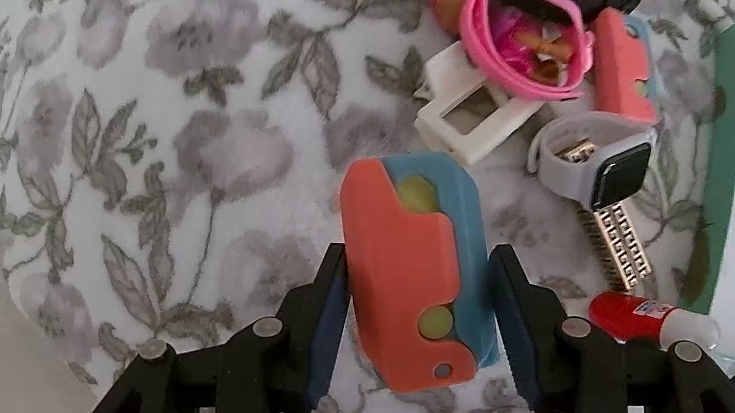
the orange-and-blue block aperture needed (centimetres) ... 3.9
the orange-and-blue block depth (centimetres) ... 10.1
